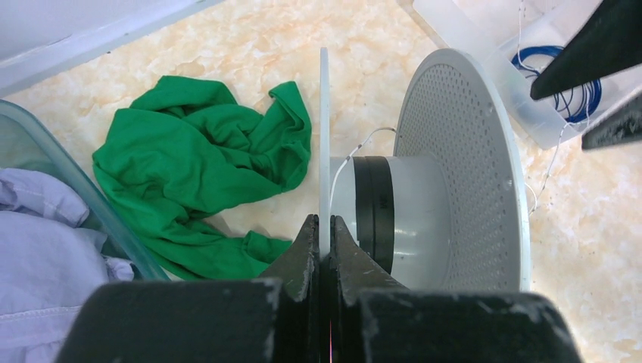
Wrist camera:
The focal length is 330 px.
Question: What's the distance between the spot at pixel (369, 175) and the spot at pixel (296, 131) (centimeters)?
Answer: 24.7

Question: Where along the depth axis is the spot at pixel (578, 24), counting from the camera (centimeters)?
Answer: 48.3

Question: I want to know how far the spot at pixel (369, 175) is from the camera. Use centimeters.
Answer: 16.5

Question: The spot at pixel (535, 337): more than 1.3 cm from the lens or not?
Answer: Yep.

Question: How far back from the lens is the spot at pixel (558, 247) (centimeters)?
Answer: 40.5

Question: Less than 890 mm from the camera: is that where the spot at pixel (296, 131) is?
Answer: Yep.

